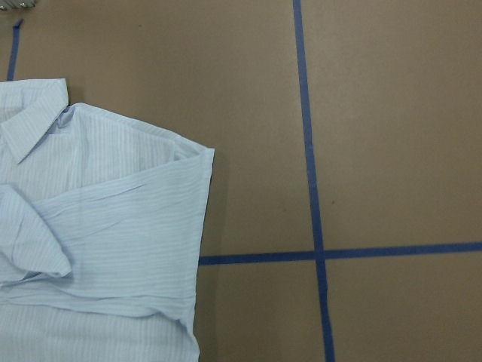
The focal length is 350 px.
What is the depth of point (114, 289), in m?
0.390
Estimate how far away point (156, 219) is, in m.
0.407
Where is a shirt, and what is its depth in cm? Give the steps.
Pixel: (104, 188)
Opposite edges: (85, 311), (107, 111)
Size in pixels = sqrt((107 - 85)**2 + (311 - 111)**2) = 201 px
Real size ~ 24.5 cm
Distance from the camera = focal length * real size / size in pixels = 350 * 24.5 / 201 = 42.7 cm
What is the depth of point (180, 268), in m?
0.381
